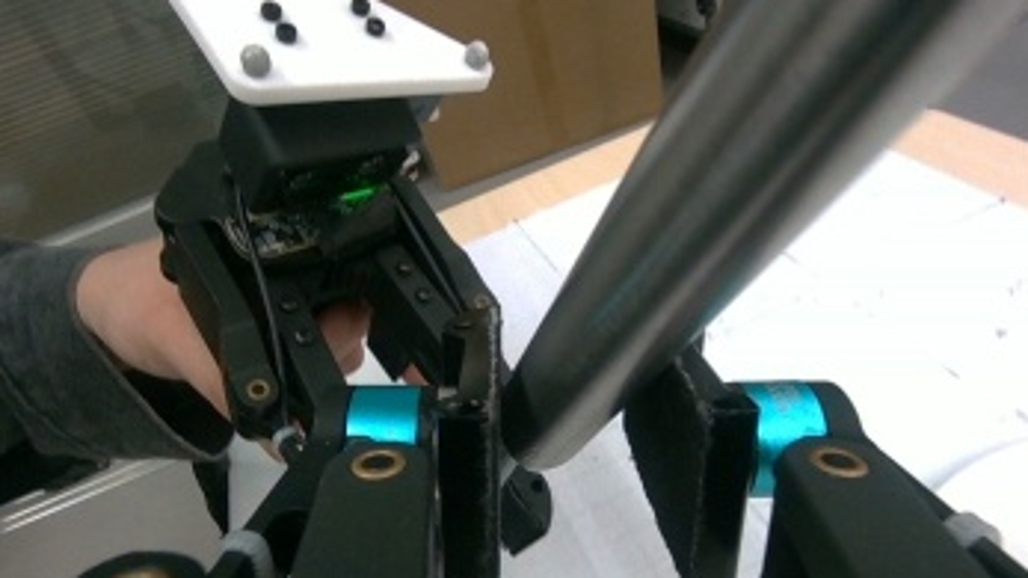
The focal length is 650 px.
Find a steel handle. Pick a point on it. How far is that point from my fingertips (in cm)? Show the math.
Where the fingertips would meet: pixel (552, 370), depth ≈ 11.2 cm
Steel handle: pixel (700, 232), depth ≈ 6.4 cm
Forward = object depth - fingertip depth = 6.4 - 11.2 = -4.8 cm
Right of the fingertips ≈ 1.1 cm
Down from the fingertips ≈ -1.6 cm
Straight-line distance = √(forward² + right² + down²) = √((-4.8)² + 1.1² + (-1.6)²) = 5.2 cm
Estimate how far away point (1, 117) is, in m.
2.118
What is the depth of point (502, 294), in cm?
45.4
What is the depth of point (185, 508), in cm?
128.3
